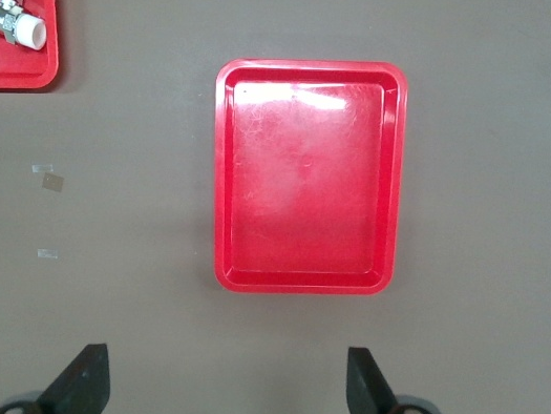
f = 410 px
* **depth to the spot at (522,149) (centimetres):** 61.4
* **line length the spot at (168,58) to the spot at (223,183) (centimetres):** 19.5
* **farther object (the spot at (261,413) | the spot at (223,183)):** spot at (261,413)
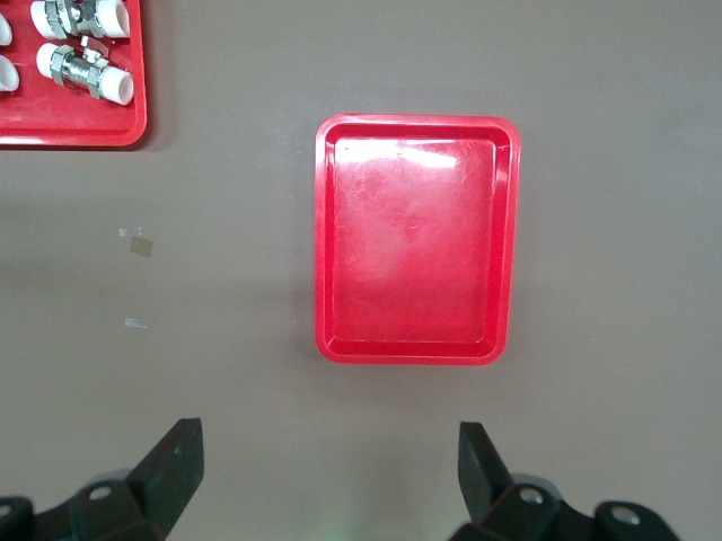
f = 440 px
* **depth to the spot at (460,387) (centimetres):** 64.4
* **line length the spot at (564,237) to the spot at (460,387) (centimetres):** 26.1
